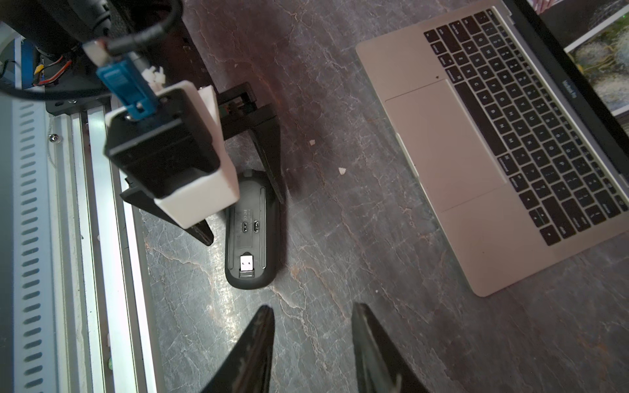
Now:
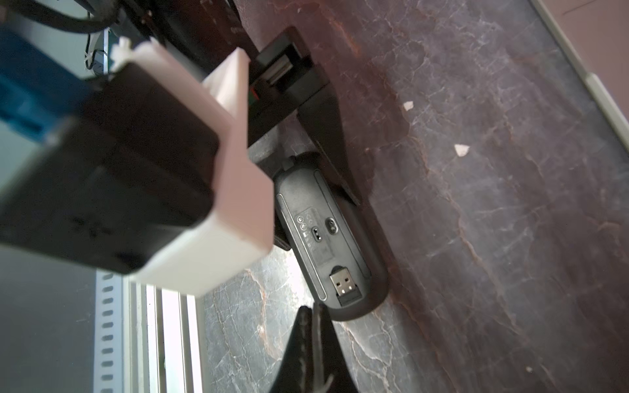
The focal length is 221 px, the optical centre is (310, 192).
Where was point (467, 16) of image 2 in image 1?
[343, 92]
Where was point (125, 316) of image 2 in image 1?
[58, 329]
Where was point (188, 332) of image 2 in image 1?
[137, 326]
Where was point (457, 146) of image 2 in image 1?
[340, 169]
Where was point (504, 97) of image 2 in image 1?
[362, 141]
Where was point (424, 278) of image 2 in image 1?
[323, 249]
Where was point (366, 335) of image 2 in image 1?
[289, 293]
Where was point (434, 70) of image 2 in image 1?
[326, 122]
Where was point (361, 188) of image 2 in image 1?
[286, 193]
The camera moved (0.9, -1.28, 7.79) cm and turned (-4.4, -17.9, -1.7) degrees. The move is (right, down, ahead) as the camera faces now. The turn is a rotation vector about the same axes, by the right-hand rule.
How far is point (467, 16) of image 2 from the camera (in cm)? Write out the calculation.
Match in image 1: (343, 92)
Lens distortion: small, but non-square pixels can throw off triangulation
Depth by eye ≈ 16.9 cm
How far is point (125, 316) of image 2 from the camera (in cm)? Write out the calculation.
Match in image 1: (58, 329)
Lens distortion: small, but non-square pixels can throw off triangulation
Depth by eye ≈ 21.9 cm
